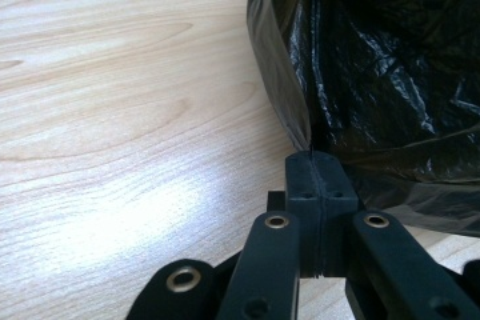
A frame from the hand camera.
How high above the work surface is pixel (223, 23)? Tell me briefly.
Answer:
Measured up from the work surface, pixel (223, 23) is at 0.0 inches.
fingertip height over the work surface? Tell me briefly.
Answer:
The tool tip's height over the work surface is 1.4 inches.
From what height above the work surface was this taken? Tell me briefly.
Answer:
The lens's height over the work surface is 5.4 inches.
